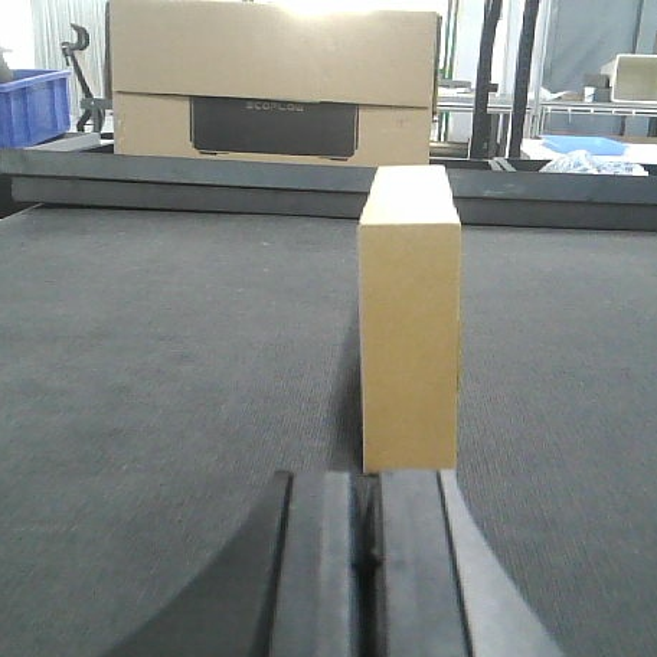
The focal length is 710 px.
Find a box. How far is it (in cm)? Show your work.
Position in the image: (411, 323)
Edge pixels: (359, 319), (460, 319)
Span in the image = 460 - 359 = 101 px
Real span ≈ 5.4 cm
Depth = focal length · real span / span in the image = 710 · 5.4 / 101 = 38.0 cm
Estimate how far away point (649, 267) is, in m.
0.885
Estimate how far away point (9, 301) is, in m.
0.683
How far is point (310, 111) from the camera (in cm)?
104.9
